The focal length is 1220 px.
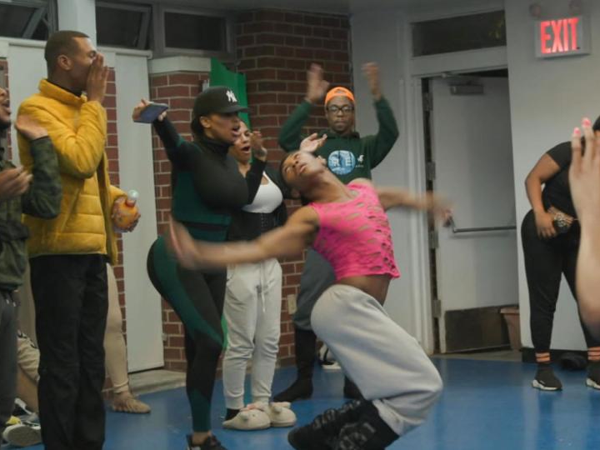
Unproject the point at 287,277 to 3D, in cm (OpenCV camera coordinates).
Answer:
(-9, 40, 923)

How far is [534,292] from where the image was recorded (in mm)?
7788

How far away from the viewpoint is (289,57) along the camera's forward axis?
9242 mm

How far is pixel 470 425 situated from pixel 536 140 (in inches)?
116

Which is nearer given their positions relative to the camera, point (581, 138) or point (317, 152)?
point (581, 138)

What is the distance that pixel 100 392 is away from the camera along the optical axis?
536cm

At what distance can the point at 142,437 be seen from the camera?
21.5 feet

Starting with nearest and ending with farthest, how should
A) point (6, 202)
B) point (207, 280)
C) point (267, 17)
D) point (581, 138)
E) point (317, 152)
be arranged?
1. point (581, 138)
2. point (6, 202)
3. point (207, 280)
4. point (317, 152)
5. point (267, 17)

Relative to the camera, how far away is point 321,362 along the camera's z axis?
9.04m

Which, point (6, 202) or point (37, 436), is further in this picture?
point (37, 436)

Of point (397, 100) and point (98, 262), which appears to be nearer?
point (98, 262)

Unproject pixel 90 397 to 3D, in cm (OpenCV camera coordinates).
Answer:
(-92, 75, 535)

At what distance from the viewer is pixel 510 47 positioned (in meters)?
8.98

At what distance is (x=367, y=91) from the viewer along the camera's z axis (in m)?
9.59

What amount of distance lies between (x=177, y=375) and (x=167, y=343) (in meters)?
0.31

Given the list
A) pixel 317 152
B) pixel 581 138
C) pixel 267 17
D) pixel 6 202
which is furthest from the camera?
pixel 267 17

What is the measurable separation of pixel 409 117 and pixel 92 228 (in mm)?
4696

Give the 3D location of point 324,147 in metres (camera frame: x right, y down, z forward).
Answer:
(0.15, -0.46, 7.36)

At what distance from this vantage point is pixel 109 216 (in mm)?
5508

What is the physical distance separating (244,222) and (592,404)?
227 cm

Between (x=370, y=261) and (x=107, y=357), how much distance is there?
256cm

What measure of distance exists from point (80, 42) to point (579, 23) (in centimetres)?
444

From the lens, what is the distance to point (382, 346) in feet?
16.2
